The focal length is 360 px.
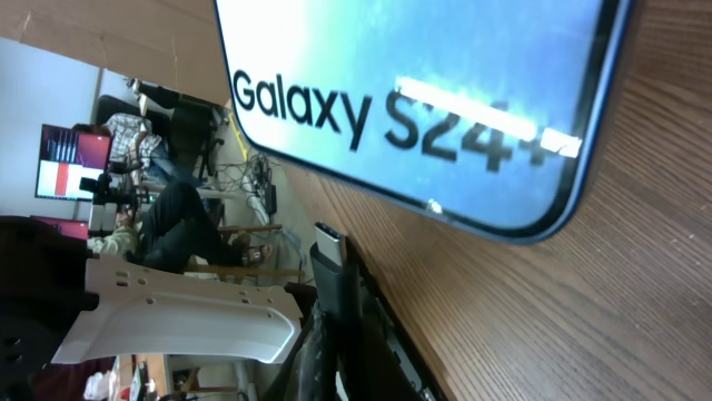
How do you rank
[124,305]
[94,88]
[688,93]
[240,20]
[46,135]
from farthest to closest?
[94,88] → [46,135] → [688,93] → [124,305] → [240,20]

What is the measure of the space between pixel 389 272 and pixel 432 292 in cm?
7.5

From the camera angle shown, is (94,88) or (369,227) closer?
(369,227)

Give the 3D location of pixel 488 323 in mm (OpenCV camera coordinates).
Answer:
(144, 131, 379)

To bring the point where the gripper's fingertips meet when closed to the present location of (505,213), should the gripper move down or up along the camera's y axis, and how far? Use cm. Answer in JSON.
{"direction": "up", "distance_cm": 3.3}

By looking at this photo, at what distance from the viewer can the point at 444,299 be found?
1.394 ft

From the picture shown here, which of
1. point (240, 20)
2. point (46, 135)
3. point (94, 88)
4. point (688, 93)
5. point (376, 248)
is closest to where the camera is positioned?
point (240, 20)

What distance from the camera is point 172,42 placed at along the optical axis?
67.2cm

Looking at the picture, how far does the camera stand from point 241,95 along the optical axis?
0.256 ft

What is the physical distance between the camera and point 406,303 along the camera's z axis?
0.469m

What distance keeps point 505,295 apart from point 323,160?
0.359 m

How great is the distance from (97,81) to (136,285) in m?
4.034

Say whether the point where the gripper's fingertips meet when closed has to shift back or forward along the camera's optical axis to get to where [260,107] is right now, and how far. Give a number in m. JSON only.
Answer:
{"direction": "back", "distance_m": 0.020}

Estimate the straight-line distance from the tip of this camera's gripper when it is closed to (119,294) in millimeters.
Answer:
231

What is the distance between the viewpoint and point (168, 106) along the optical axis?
3.286 metres

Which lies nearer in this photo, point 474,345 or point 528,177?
point 528,177

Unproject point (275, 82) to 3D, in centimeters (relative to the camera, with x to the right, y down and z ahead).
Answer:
(-1.5, -2.2, 6.9)

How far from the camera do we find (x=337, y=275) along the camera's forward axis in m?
0.079

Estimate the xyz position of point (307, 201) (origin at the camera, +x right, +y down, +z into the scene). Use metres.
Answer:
(-0.085, 0.003, 0.680)

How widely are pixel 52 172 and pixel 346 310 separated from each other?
11.663 ft

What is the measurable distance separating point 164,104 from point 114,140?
556 millimetres

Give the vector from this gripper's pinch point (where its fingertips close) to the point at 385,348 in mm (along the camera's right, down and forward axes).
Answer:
(7, -5, -23)

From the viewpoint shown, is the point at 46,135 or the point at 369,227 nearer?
the point at 369,227

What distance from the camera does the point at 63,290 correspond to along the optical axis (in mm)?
225

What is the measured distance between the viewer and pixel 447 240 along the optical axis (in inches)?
17.01

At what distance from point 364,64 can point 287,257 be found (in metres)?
2.265

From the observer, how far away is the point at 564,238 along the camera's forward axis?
33.3cm
